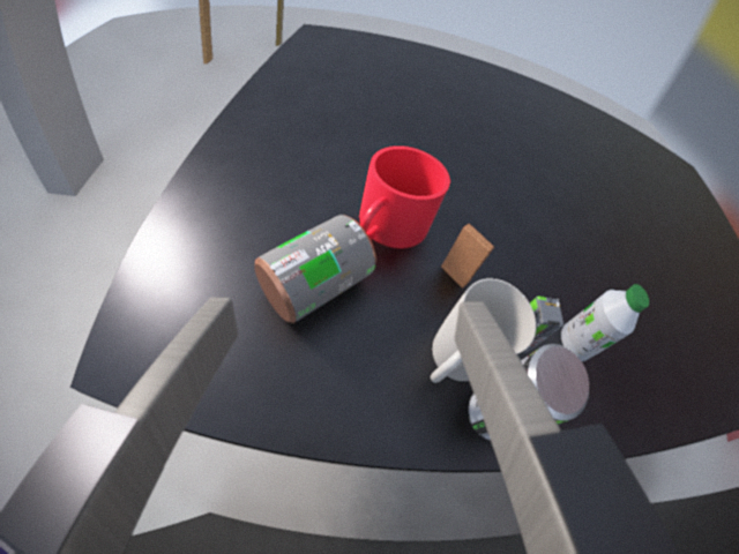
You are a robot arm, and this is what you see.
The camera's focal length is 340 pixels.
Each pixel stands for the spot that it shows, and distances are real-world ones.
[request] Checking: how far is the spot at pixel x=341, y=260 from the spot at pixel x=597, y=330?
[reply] 30.8 cm.
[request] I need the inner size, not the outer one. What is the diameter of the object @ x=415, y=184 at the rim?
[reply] 8.7 cm.
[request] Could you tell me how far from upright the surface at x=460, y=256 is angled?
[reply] 0 deg.
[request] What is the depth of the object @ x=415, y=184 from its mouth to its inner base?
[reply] 8.2 cm.
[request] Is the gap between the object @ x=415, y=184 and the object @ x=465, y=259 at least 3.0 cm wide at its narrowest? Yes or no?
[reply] Yes.
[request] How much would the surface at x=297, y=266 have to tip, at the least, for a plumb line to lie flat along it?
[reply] 77 deg.
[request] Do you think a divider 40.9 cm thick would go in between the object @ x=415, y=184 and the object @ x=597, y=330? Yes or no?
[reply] No.
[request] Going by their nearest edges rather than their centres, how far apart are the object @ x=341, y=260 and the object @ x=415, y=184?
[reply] 0.7 cm.
